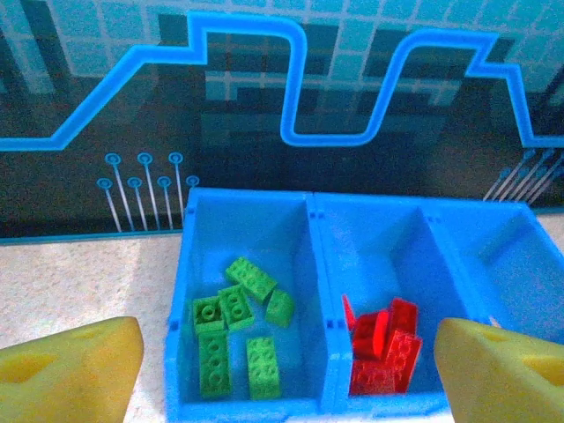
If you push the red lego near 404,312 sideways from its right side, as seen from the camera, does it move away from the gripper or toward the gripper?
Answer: toward the gripper
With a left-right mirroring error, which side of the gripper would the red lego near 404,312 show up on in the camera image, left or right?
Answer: left
